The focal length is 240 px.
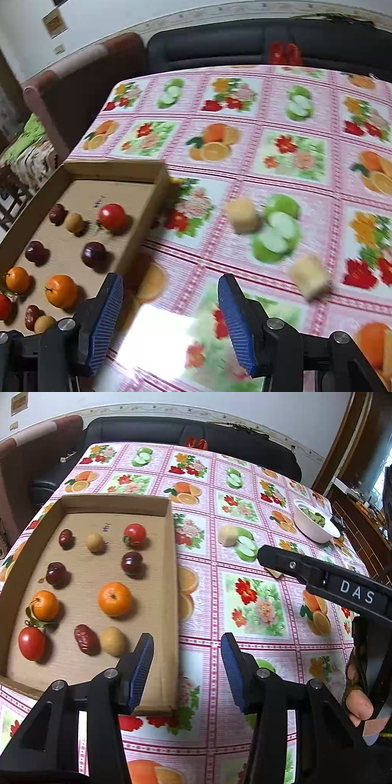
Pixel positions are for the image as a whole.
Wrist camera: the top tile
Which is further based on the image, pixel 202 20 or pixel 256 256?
pixel 202 20

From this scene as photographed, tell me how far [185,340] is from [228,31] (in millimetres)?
1500

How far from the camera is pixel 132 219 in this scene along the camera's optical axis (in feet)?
0.916

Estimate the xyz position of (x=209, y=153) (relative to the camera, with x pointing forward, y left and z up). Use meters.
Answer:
(0.338, -0.020, 0.061)

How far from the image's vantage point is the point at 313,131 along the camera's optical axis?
12.74 inches

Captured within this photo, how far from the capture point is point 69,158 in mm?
440

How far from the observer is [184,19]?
1.352m

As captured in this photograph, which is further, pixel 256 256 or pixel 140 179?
pixel 140 179

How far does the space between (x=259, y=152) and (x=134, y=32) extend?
1813mm

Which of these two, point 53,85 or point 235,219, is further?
point 53,85

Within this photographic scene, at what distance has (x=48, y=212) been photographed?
0.327 meters

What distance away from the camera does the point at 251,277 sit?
205 mm

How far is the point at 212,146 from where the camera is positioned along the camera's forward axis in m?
0.347

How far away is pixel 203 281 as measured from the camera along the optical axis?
0.694ft

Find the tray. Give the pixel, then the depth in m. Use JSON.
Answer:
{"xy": [159, 184], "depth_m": 0.270}

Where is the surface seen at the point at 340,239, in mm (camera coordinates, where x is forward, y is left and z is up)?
(207, -149, -40)

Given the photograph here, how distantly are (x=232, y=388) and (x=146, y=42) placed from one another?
2050mm

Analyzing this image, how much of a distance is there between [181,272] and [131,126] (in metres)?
0.319
